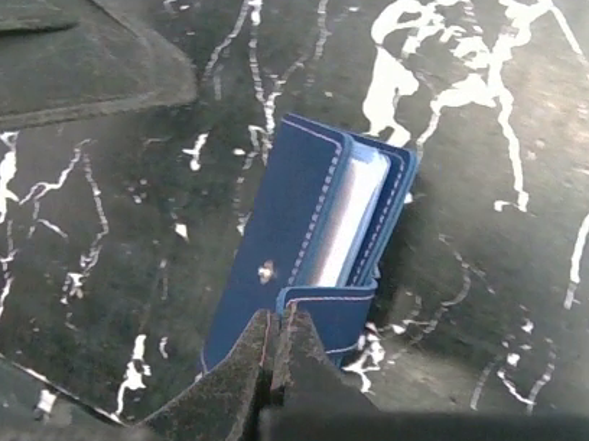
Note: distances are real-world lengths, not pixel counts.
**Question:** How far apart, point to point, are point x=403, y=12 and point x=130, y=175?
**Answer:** 13.5 cm

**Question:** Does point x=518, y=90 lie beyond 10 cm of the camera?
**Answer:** yes

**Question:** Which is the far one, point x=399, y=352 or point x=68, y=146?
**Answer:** point x=68, y=146

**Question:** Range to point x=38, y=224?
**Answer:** 29.9 cm

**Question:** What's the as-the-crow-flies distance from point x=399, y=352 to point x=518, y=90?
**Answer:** 10.9 cm

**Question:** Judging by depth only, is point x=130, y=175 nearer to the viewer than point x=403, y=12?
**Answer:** no

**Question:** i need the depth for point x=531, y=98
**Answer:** 22.5 cm

